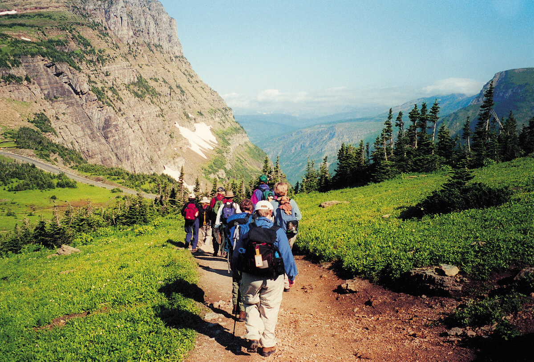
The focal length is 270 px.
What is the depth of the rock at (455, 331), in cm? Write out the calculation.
Edge pixels: (446, 331), (463, 331)
Actual size ~ 36.3 cm
Size in pixels = 463 - 446 = 17 px
Distance = focal length * actual size / size in pixels = 270 * 36.3 / 17 = 576.5 cm
